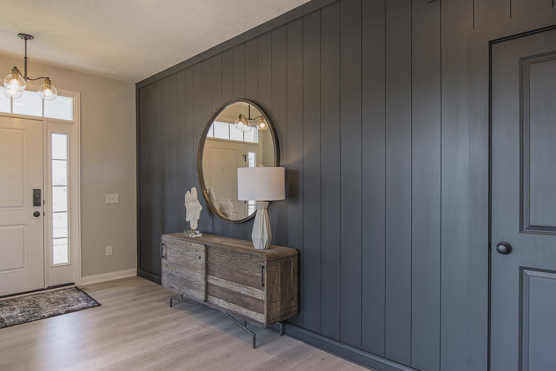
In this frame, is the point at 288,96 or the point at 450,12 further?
the point at 288,96

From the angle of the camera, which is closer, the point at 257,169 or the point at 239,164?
the point at 257,169

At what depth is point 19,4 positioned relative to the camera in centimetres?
287

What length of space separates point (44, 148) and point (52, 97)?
28.0 inches

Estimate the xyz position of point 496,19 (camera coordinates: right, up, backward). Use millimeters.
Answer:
(1118, 844, -1975)

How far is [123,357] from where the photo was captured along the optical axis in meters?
2.46

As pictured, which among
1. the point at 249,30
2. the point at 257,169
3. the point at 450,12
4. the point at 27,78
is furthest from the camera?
the point at 27,78

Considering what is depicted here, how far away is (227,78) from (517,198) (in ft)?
8.66

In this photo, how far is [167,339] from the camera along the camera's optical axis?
2761mm

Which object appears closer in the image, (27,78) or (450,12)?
(450,12)

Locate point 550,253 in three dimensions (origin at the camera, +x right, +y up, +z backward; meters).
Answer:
(1.31, -0.33, -1.77)

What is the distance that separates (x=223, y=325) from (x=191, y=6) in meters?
2.57

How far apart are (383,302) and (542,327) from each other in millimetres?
832

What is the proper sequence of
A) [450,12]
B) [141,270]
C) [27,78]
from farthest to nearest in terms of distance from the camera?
[141,270] > [27,78] > [450,12]

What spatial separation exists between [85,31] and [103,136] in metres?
1.59

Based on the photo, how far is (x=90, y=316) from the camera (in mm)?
3279

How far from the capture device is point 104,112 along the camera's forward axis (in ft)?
15.3

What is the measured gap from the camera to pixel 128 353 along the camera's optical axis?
99.0 inches

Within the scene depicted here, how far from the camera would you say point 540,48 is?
6.04ft

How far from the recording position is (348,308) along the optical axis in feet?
8.22

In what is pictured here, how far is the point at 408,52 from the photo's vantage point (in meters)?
2.29

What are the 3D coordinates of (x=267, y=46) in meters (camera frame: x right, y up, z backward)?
(-0.09, 1.15, -3.19)

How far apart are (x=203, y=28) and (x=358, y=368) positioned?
299 centimetres
